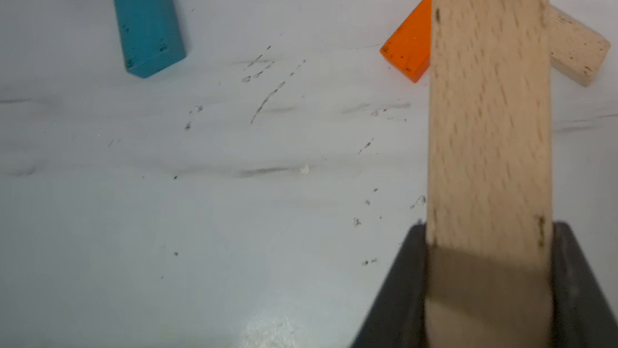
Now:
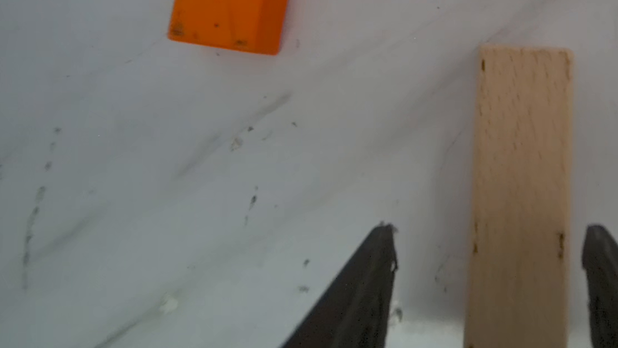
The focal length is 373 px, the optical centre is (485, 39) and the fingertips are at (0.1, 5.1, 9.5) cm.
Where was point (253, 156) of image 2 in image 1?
[379, 124]
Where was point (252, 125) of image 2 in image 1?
[386, 108]
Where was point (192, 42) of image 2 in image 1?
[387, 57]
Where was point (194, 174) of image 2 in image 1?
[350, 115]
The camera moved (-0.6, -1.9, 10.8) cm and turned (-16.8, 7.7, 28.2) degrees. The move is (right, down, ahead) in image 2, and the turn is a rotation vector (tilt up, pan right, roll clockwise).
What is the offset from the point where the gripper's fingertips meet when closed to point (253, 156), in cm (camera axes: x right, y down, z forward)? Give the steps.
Match in image 1: (379, 124)
Lens distortion: small
Without the rotation = (379, 124) rotated by (16.8, -7.7, -28.2) degrees = (357, 70)
Disparity in x = 357 − 253 = 104 px
Pixels from centre = 357 − 485 = -128 px
Depth = (focal length × move right − pixels from centre × move ahead) ÷ disparity = (373 × (-0.6) − (-128) × 10.8) ÷ 104 = (-223.8 − (-1382.4)) ÷ 104 = 1158.6 ÷ 104 = 11.1 cm
Right of the camera ≈ -6.9 cm
Down from the camera ≈ 3.3 cm
Offset = (right, down, depth) − fingertips = (-6.9, 3.3, 11.1) − (0.1, 5.1, 9.5) = (-7.0, -1.8, 1.6) cm
Between the fingers? no
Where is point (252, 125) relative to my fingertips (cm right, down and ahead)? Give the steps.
Match in image 1: (386, 108)
Lens distortion: small
Without the rotation = (386, 108) rotated by (16.8, -7.7, -28.2) degrees = (355, 54)
Disparity in x = 355 − 252 = 103 px
Pixels from centre = 355 − 485 = -130 px
Depth = (focal length × move right − pixels from centre × move ahead) ÷ disparity = (373 × (-0.6) − (-130) × 10.8) ÷ 103 = (-223.8 − (-1404)) ÷ 103 = 1180.2 ÷ 103 = 11.5 cm
Right of the camera ≈ -7.2 cm
Down from the camera ≈ 2.5 cm
Offset = (right, down, depth) − fingertips = (-7.2, 2.5, 11.5) − (0.1, 5.1, 9.5) = (-7.3, -2.6, 2.0) cm
Between the fingers? no
